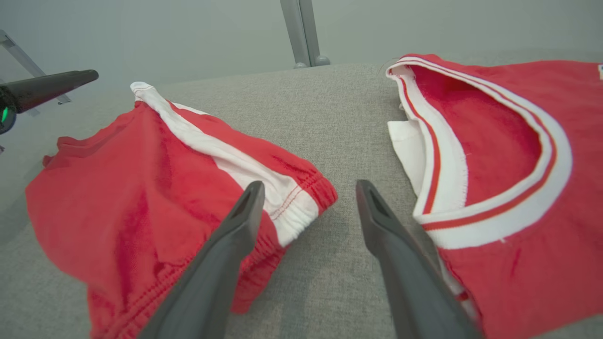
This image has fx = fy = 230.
How far back from the lens is the spot at pixel x=296, y=300 in cm? about 11.8 cm
For my depth test, please say which of the spot at pixel x=92, y=156 and the spot at pixel x=192, y=314 is the farther object. the spot at pixel x=92, y=156
From where this photo was taken, how far away is the spot at pixel x=555, y=238 in cm? about 9.3 cm
